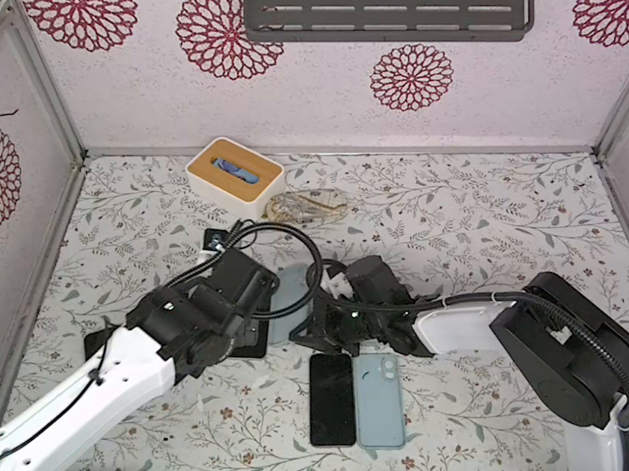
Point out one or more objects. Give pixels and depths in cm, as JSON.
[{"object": "black phone with screen", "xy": [334, 406], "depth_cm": 87.1}, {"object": "white tissue box wooden lid", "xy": [226, 175], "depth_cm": 112.0}]
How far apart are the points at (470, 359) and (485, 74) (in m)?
0.571
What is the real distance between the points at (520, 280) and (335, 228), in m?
0.361
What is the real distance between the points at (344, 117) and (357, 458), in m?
0.691
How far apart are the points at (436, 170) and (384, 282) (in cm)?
48.9
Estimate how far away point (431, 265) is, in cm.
105.5
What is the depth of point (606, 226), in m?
1.119
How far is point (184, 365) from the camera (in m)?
0.538
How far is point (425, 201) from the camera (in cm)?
115.5
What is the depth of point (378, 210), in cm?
114.0
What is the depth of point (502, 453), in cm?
84.2
